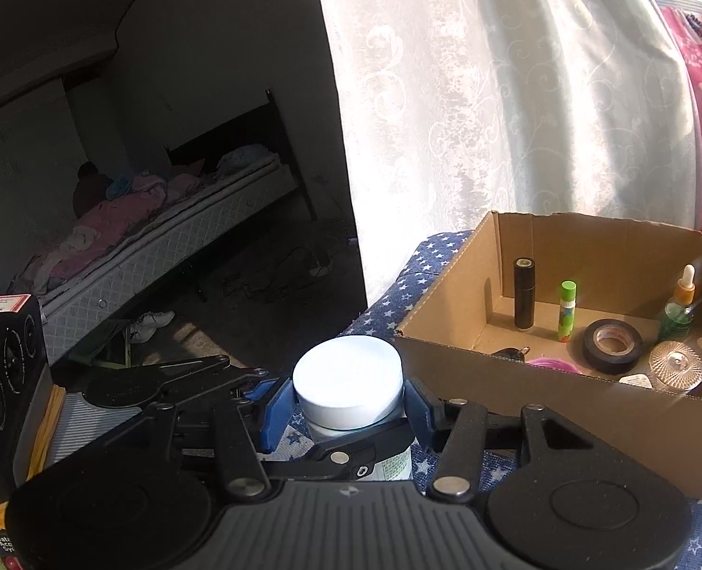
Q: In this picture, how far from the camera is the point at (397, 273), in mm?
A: 556mm.
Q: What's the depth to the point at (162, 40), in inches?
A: 87.2in.
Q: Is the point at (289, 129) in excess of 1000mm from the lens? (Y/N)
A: Y.
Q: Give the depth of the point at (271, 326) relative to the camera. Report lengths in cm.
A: 143.6cm.
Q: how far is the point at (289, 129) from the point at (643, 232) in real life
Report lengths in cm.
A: 219.1cm.
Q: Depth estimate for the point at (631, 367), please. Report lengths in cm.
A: 24.3cm.
